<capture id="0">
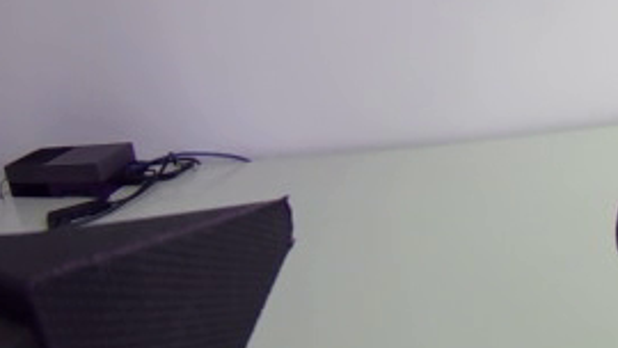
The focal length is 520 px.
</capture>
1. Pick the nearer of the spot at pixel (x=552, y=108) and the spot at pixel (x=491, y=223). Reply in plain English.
Should be the spot at pixel (x=491, y=223).
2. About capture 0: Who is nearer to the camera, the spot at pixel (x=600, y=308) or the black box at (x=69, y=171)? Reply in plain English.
The spot at pixel (x=600, y=308), by the look of it.
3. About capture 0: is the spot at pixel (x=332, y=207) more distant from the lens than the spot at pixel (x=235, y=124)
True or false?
false
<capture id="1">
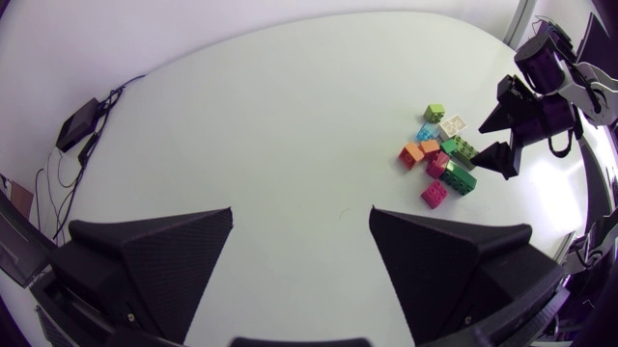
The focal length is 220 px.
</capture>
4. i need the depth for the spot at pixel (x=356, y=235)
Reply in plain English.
It's about 11.2 inches away.
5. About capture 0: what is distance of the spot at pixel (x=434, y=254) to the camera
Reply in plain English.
I'd say 18.9 inches.
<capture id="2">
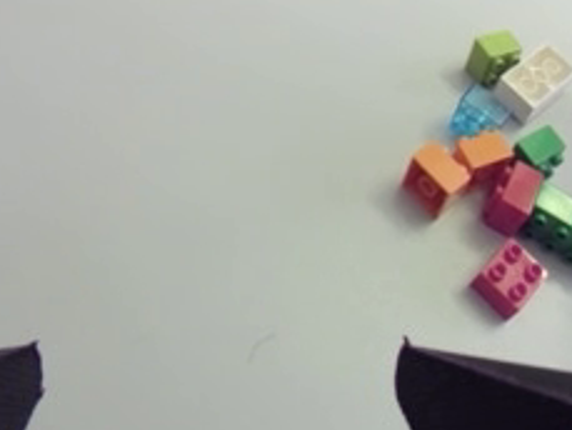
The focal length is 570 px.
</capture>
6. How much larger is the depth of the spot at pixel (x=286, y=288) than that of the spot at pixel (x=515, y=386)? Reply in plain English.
9.2 inches more distance.
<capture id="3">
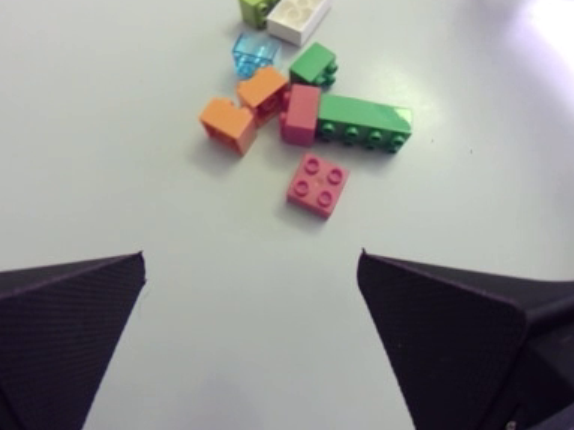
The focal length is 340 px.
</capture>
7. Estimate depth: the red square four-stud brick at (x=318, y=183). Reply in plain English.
The red square four-stud brick at (x=318, y=183) sits about 8.4 inches away.
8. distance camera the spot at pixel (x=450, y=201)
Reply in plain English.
9.0 inches.
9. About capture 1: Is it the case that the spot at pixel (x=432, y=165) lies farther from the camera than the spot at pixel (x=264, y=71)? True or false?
false
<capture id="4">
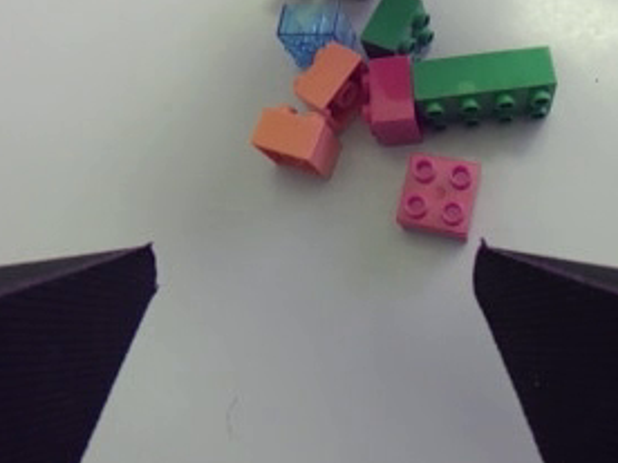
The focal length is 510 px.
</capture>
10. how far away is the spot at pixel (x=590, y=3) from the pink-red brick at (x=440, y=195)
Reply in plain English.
Just about 5.3 inches.
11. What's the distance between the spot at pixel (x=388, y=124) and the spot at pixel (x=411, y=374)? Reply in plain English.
Roughly 4.4 inches in a straight line.
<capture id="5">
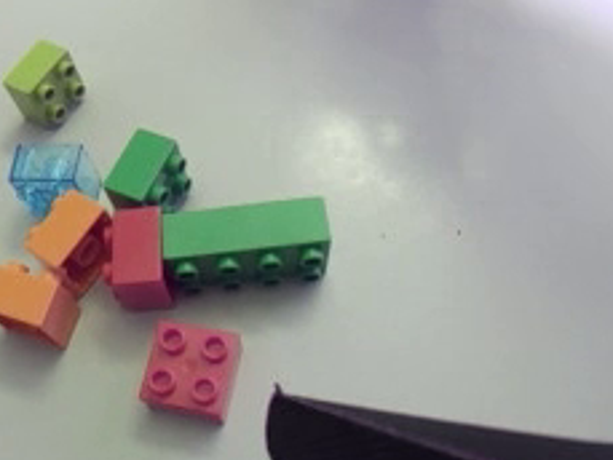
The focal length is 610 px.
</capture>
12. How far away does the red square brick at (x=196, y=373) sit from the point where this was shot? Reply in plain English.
I'd estimate 8.4 inches.
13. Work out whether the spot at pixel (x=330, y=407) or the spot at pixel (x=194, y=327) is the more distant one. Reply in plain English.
It would be the spot at pixel (x=194, y=327).
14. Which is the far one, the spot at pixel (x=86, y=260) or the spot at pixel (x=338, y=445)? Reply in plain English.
the spot at pixel (x=86, y=260)
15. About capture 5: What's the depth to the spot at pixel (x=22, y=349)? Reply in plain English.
Maybe 9.1 inches.
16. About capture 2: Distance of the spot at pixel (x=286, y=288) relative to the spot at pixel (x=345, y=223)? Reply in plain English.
About 2.1 inches apart.
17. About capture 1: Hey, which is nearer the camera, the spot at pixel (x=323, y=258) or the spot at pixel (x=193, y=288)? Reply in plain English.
The spot at pixel (x=193, y=288).
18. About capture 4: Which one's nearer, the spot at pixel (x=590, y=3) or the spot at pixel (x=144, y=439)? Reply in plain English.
That's the spot at pixel (x=590, y=3).
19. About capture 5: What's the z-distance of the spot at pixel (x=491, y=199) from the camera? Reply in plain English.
10.7 inches or so.
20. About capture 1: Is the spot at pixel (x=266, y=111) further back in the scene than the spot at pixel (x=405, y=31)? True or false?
false
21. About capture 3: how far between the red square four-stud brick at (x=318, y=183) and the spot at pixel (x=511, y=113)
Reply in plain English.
About 7.6 inches, straight-line.
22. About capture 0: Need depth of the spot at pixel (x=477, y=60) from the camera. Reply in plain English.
About 28.9 inches from the camera.
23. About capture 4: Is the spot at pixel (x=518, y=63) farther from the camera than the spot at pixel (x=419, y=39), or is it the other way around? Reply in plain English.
I'd go with the spot at pixel (x=419, y=39).
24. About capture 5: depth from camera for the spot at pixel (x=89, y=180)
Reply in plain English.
Somewhere near 10.0 inches.
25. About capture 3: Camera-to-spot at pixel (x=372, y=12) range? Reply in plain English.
Roughly 10.2 inches.
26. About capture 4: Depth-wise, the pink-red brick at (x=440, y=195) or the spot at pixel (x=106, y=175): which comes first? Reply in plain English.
Closer: the pink-red brick at (x=440, y=195)
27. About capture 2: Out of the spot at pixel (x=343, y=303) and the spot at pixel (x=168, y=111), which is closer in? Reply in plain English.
Should be the spot at pixel (x=343, y=303).
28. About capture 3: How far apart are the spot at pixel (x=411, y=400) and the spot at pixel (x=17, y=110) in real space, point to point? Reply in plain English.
Just about 14.9 inches.
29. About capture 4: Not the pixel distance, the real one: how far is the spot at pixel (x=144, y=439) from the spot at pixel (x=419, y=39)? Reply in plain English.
10.1 inches or so.
